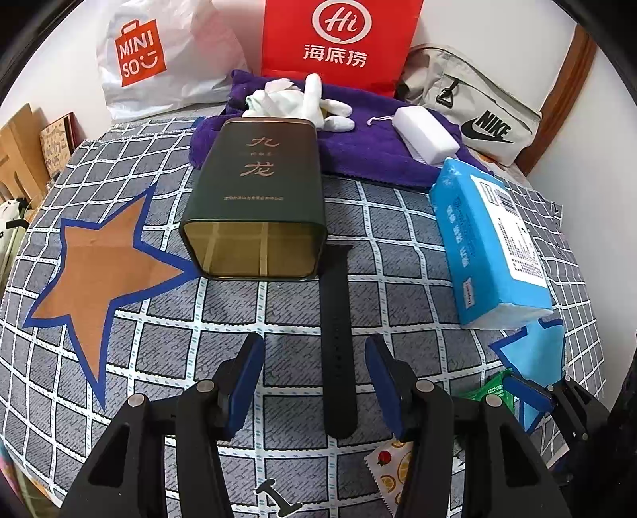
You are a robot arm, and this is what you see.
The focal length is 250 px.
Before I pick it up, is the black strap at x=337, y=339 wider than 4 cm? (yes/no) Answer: No.
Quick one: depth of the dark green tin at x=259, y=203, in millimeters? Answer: 117
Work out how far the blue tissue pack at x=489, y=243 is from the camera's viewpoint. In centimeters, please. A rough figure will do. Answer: 15
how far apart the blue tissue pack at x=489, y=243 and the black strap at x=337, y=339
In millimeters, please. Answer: 132
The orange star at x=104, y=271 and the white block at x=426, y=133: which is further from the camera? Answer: white block
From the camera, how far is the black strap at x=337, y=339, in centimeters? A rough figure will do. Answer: 15
